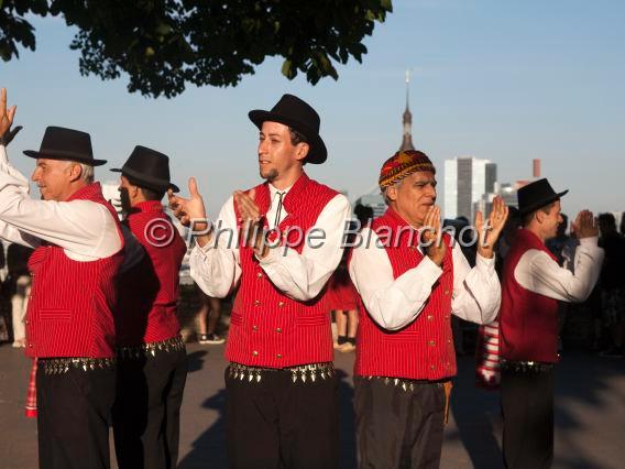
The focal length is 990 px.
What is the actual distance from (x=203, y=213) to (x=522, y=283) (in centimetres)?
215

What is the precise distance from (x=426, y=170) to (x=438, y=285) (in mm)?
554

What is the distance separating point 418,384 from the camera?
4.53 metres

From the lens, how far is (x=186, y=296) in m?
16.0

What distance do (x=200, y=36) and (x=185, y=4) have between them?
100 centimetres

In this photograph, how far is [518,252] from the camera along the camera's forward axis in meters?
5.89

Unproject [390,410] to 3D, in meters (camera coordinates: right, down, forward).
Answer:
(0.35, 0.80, 4.52)

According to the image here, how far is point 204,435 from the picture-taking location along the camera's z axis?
26.9 ft

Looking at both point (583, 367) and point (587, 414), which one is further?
point (583, 367)

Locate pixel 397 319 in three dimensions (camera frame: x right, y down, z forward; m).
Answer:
(0.38, 0.38, 4.37)

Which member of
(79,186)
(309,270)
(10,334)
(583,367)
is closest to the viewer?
(309,270)

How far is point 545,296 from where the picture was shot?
5.74m

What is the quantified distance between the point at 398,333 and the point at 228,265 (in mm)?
853

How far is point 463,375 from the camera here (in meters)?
11.9

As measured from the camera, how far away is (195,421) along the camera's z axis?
29.0 ft

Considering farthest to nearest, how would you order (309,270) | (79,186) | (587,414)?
(587,414) → (79,186) → (309,270)

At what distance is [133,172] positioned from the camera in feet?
20.7

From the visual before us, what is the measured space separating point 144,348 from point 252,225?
2148 millimetres

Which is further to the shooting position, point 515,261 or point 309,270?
point 515,261

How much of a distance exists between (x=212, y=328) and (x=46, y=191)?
972 centimetres

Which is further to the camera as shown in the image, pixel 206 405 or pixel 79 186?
pixel 206 405

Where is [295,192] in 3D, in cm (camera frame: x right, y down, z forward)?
(-8, -20, 470)

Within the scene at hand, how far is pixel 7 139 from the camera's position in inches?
185
